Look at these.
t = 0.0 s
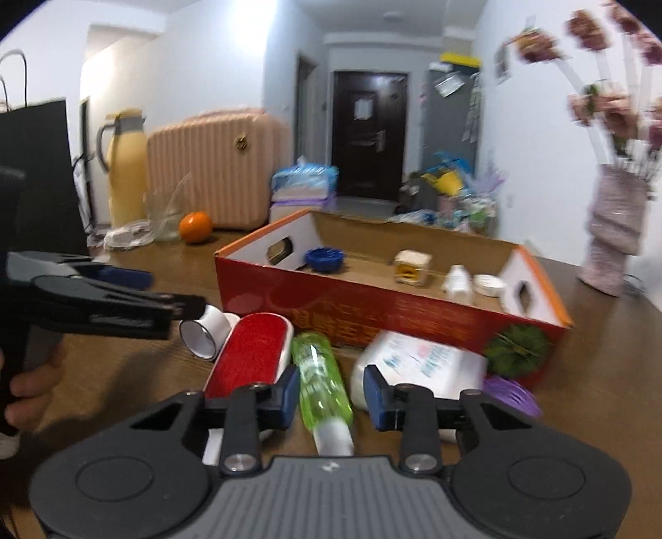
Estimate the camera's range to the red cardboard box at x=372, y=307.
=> Somewhere near 24.4 cm.
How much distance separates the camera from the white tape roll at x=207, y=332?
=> 23.2 cm, roughly.
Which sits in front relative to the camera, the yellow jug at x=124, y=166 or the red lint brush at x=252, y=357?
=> That's the red lint brush.
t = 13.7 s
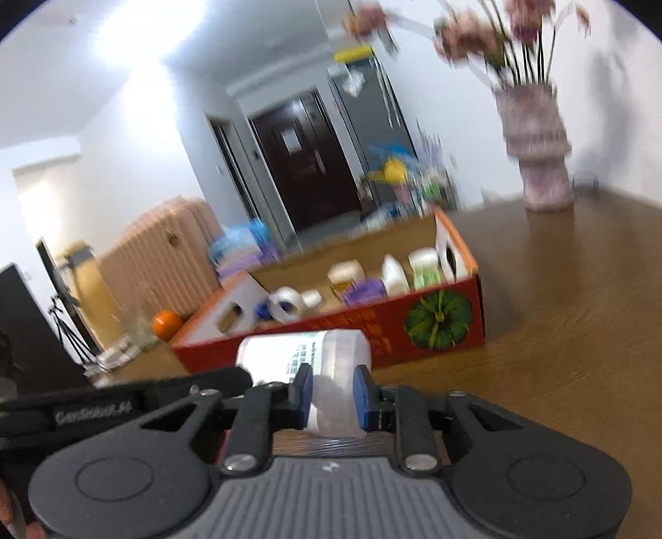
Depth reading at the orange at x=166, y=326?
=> Roughly 54.2 cm.
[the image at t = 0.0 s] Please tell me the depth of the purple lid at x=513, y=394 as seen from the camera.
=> Close to 19.4 cm.
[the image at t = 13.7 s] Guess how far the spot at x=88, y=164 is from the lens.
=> That's 236.9 cm.
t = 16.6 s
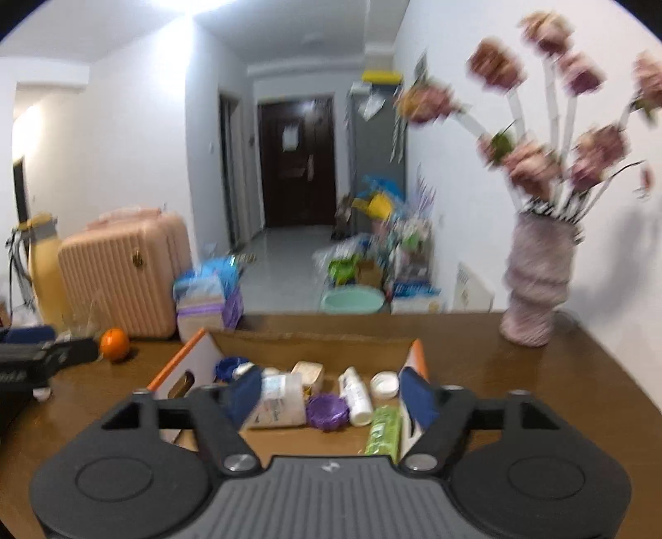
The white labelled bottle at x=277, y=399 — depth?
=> Maybe 33.3 cm.
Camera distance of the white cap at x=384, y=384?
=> Maybe 40.9 cm.
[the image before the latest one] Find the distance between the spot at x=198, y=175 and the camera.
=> It's roughly 252.4 cm from the lens.
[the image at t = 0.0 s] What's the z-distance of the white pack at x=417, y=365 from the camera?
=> That's 19.6 cm.
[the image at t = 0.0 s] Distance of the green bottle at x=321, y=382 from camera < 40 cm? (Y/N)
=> Y
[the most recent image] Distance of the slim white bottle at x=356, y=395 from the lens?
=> The camera is 37.6 cm from the slim white bottle at x=356, y=395.
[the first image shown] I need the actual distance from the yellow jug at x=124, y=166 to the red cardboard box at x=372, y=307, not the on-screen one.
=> I get 68.0 cm.
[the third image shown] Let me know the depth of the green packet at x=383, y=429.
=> 31.8 cm from the camera.
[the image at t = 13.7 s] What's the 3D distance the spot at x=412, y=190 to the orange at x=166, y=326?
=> Estimated: 200.0 cm.
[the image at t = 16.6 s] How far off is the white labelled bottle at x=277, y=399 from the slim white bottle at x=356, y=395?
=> About 10.2 cm apart.
